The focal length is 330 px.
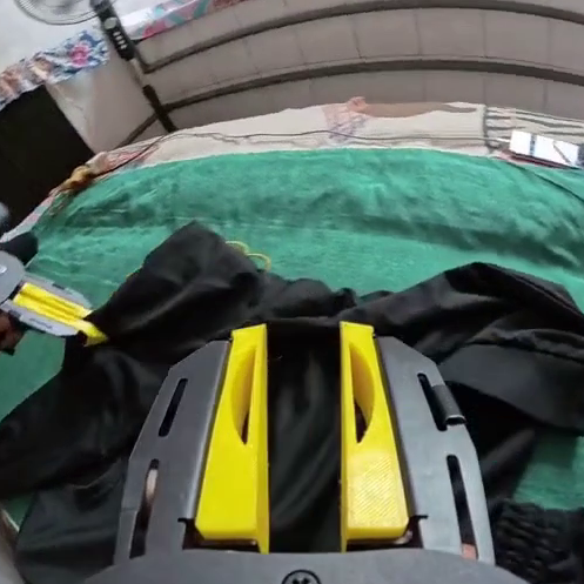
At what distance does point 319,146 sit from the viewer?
24.18 inches

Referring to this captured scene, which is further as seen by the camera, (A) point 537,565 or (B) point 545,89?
(B) point 545,89

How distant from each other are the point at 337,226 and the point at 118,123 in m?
1.56

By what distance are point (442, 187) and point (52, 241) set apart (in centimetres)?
99.9

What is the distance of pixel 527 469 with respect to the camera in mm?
206

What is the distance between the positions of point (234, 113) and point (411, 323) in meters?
1.60

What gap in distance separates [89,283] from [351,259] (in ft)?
1.68

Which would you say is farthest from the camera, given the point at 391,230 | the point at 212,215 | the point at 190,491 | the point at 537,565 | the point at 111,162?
the point at 111,162

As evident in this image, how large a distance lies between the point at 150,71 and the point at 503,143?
173.6 cm

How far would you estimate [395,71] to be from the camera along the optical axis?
3.634 ft

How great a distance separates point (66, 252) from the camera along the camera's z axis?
737 millimetres

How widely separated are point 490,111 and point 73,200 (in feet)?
3.74

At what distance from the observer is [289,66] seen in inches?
49.44

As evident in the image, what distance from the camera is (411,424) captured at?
74 millimetres

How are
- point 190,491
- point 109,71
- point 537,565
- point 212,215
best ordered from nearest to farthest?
point 190,491 → point 537,565 → point 212,215 → point 109,71

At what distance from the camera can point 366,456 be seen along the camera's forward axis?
6.8 centimetres

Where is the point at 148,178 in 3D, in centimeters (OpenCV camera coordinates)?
(-35.3, -28.6, 75.9)

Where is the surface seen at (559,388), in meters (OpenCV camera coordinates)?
(0.228, 0.076, 0.215)

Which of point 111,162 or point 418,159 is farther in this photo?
point 111,162

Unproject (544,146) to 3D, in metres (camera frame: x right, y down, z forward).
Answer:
(0.419, -0.263, 0.434)

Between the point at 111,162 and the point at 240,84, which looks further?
the point at 240,84

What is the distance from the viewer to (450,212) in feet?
1.29

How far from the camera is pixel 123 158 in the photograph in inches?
37.85
